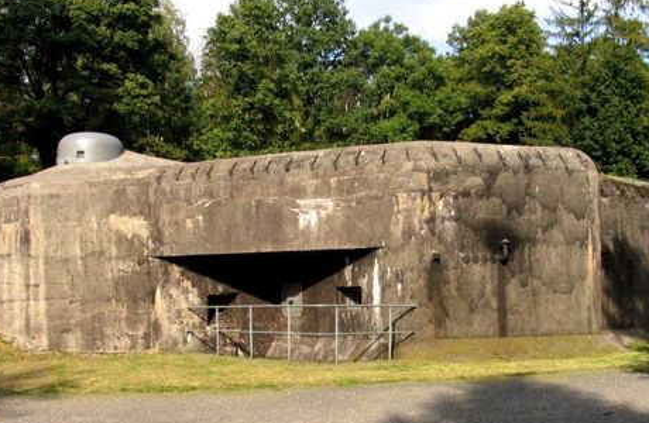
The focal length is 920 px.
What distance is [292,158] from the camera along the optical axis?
53.0 ft

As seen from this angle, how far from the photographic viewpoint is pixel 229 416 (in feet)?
31.3

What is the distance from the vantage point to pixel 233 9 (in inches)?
1457

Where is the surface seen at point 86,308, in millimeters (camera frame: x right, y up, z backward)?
(-4368, -1779, -16981)

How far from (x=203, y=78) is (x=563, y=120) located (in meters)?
17.1

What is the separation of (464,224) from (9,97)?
889 inches

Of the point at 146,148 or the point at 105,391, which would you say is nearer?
the point at 105,391

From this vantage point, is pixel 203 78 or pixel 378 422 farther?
pixel 203 78

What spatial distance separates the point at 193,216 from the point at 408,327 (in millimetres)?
4536

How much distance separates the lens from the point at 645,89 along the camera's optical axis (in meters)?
30.3

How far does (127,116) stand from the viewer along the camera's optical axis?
31015 mm

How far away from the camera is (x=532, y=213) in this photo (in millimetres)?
15355

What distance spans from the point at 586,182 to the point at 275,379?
6.79 metres

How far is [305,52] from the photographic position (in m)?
36.8

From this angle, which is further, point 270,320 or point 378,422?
point 270,320

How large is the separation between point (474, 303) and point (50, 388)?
21.7ft

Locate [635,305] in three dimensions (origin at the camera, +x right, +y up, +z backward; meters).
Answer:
(6.12, -1.84, -17.86)

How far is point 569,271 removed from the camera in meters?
15.4

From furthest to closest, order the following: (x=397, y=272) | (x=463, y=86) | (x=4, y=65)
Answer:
1. (x=463, y=86)
2. (x=4, y=65)
3. (x=397, y=272)

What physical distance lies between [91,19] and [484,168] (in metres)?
19.6

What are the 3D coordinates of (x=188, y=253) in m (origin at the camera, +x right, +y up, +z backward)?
(-2.46, -0.75, -16.66)

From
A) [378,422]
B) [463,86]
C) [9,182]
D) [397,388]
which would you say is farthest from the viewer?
[463,86]

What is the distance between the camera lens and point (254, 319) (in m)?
17.4
